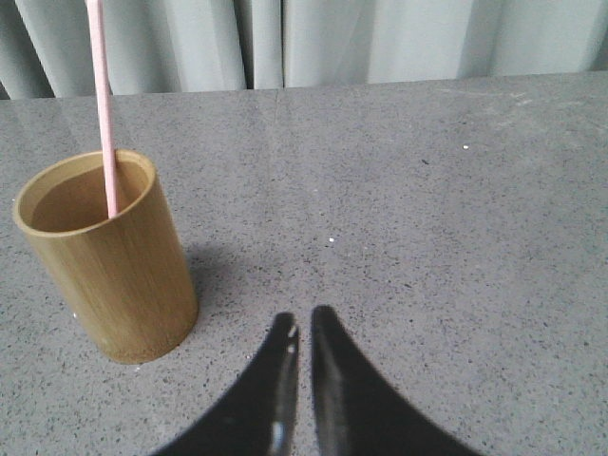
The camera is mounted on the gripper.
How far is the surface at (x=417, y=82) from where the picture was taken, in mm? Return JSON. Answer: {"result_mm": 630}
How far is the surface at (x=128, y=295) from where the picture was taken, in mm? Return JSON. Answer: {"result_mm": 285}
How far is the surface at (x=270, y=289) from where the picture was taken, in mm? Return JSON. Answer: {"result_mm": 377}
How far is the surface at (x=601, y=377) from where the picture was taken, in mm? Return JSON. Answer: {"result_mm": 306}
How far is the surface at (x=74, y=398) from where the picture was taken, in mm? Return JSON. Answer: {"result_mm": 316}
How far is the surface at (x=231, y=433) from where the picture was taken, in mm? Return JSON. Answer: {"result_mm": 65}
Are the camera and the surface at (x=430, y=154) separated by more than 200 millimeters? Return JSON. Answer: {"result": true}
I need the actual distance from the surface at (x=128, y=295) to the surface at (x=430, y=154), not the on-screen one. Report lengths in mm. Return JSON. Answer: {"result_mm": 348}
